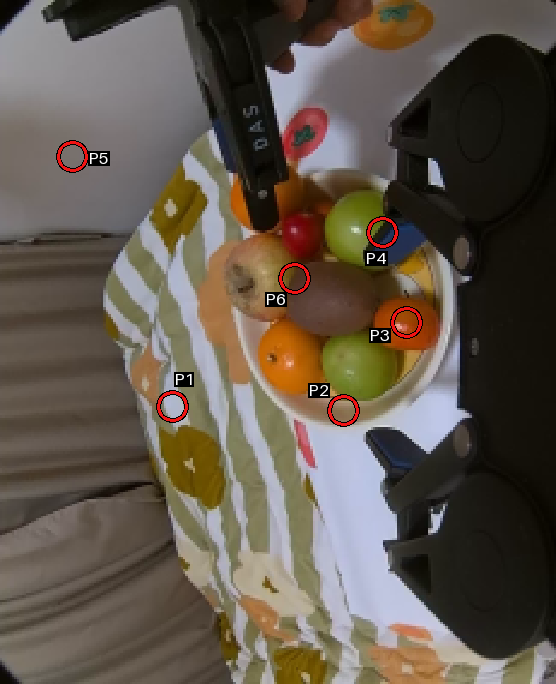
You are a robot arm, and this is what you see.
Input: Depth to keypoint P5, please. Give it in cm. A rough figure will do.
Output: 66 cm
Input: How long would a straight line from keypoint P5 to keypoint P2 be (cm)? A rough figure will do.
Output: 105 cm
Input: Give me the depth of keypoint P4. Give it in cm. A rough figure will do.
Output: 11 cm
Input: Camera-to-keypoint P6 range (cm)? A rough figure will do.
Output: 21 cm
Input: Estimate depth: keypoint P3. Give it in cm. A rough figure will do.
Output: 17 cm
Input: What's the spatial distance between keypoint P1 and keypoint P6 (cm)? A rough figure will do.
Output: 65 cm
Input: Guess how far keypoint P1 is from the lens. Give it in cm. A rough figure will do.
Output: 75 cm
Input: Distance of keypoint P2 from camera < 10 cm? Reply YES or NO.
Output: NO
